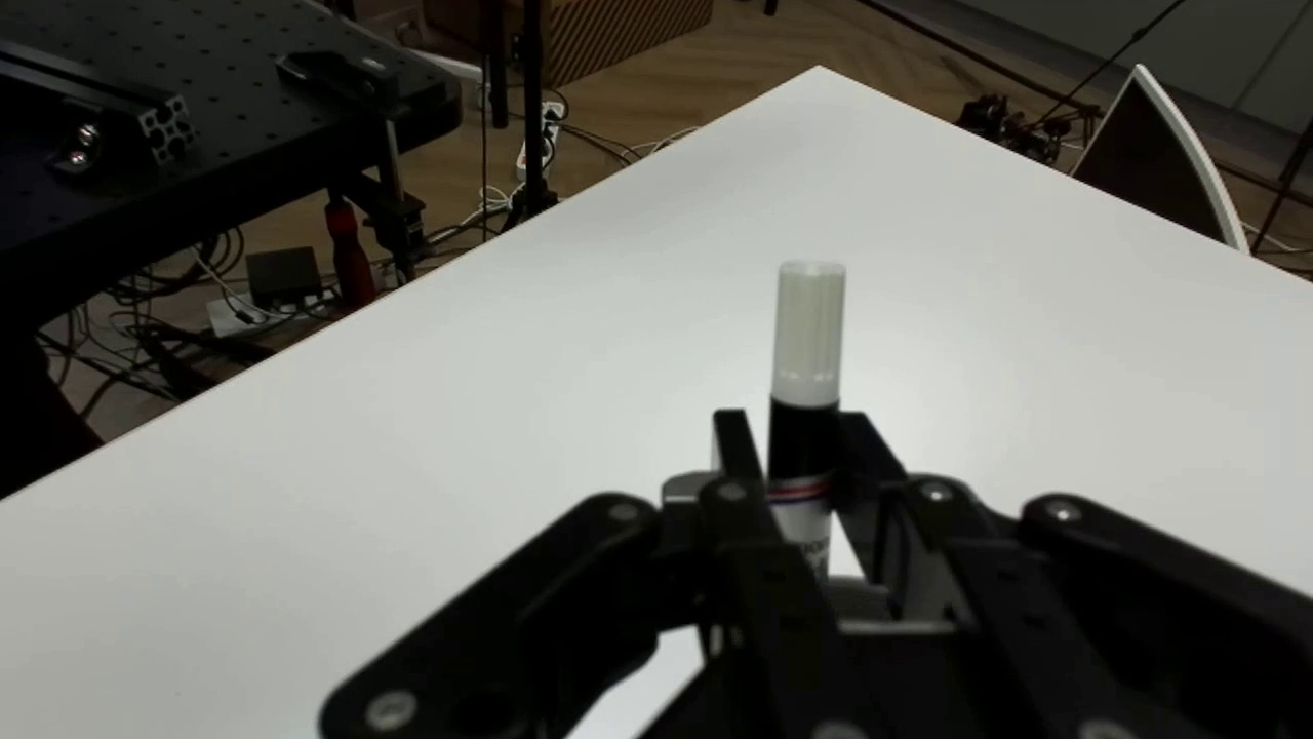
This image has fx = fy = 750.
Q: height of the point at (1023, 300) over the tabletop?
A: Its height is 0.000m.
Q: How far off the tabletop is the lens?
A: It's 0.301m up.
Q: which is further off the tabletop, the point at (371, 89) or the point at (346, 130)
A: It's the point at (371, 89).
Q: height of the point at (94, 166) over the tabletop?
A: Its height is 0.050m.
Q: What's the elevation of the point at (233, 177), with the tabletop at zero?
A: It's 0.037m up.
